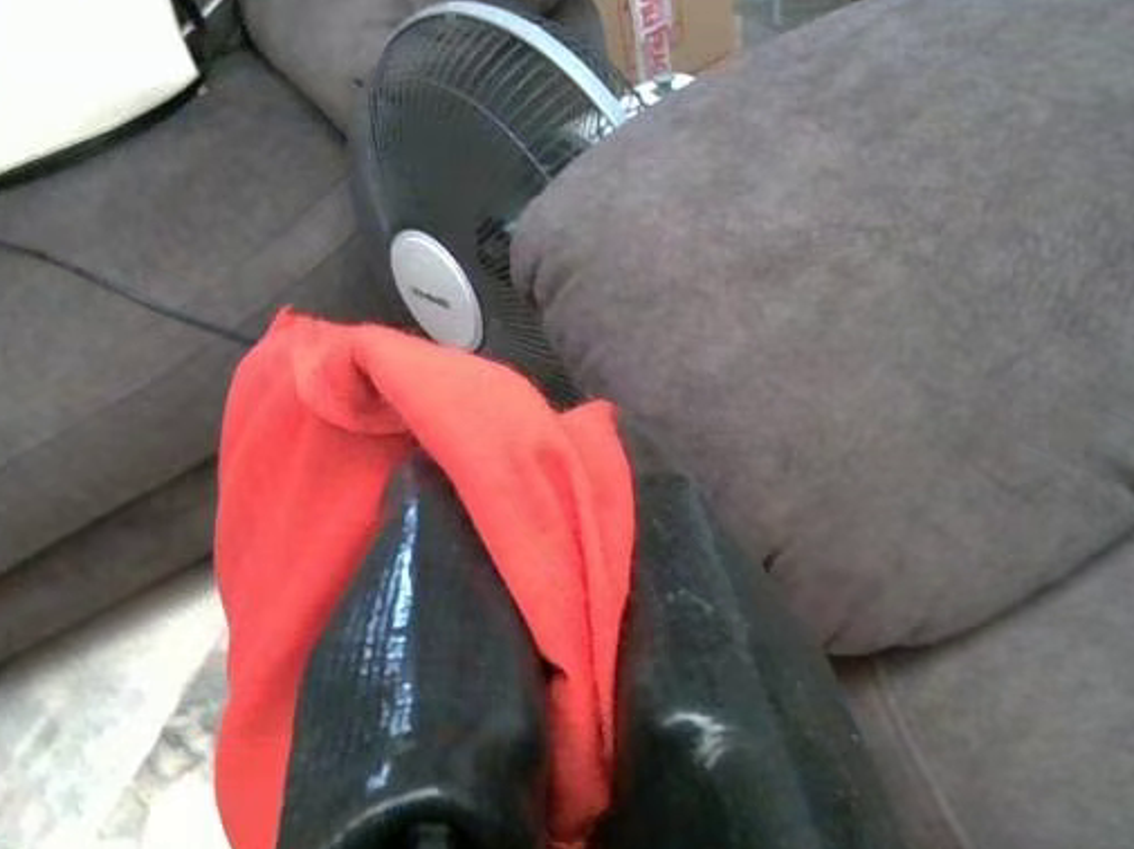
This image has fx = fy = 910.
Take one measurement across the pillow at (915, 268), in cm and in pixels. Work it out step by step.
Actual size ≈ 25.4 cm
Edges: (779, 42), (1089, 558)
Size in the image = √((1089 - 779)² + (558 - 42)²) = 602 px
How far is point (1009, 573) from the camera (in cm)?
33.3
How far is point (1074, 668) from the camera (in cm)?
33.0
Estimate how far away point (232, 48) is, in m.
1.076
